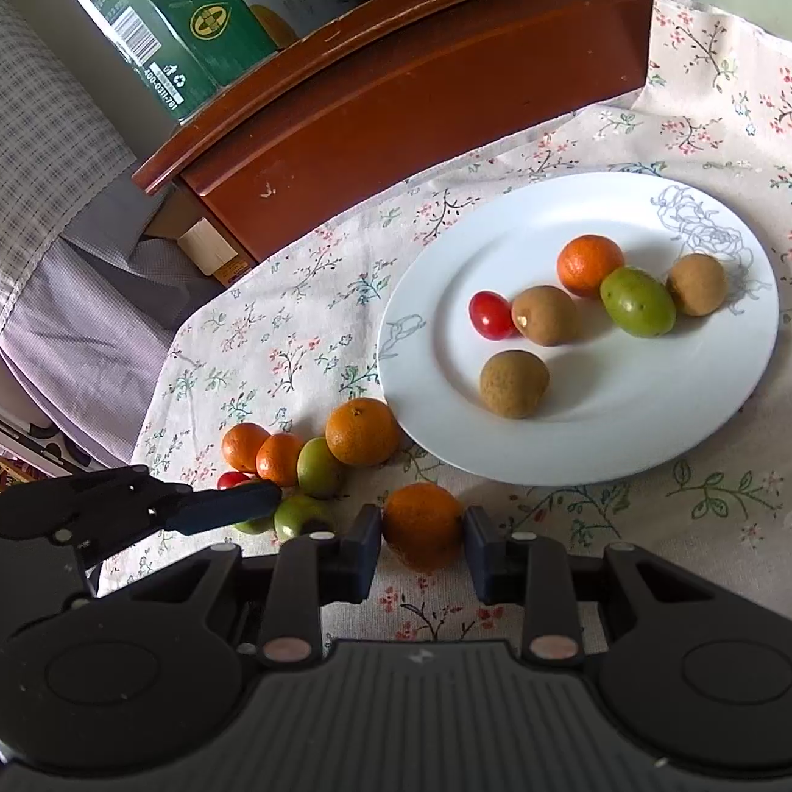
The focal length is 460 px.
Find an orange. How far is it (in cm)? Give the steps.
Pixel: (420, 515)
Opposite edges: (422, 482), (422, 572)
Size in the image = 572 - 482 = 90 px
Physical size ≈ 3.0 cm
Distance = focal length · physical size / size in the image = 460 · 3.0 / 90 = 15.3 cm
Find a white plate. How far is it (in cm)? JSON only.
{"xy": [627, 403], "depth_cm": 16.8}
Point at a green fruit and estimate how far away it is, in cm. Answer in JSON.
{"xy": [637, 301], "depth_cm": 16.5}
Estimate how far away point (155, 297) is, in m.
0.53
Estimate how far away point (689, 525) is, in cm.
13.5
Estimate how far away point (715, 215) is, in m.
0.18
